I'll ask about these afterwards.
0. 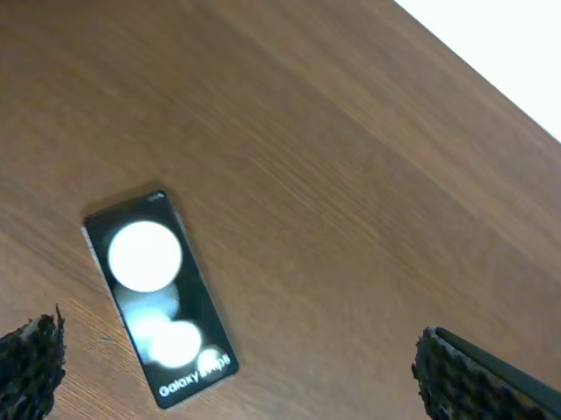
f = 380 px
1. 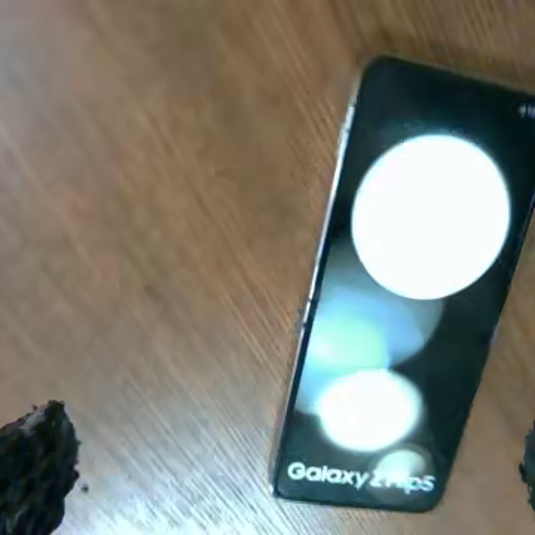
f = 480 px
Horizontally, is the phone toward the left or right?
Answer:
Right.
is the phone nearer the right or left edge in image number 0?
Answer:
Left.
